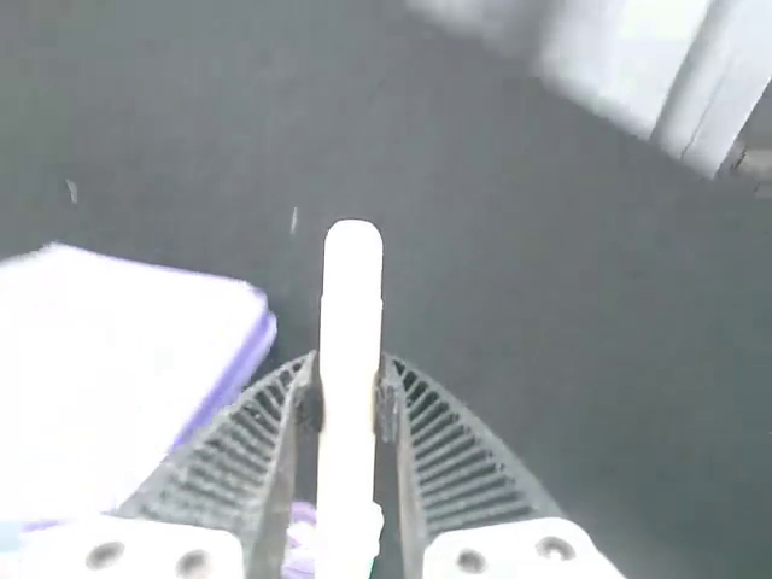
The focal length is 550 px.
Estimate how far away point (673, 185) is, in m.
0.344
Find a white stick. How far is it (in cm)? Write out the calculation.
Location: (350, 328)
Opposite edges: (324, 399), (373, 400)
Size in the image = √((373 − 324)² + (400 − 399)²) = 49 px
Actual size ≈ 1.2 cm
Depth = focal length × actual size ÷ size in the image = 550 × 1.2 ÷ 49 = 13.5 cm
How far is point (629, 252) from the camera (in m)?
0.329
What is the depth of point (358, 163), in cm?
35.2
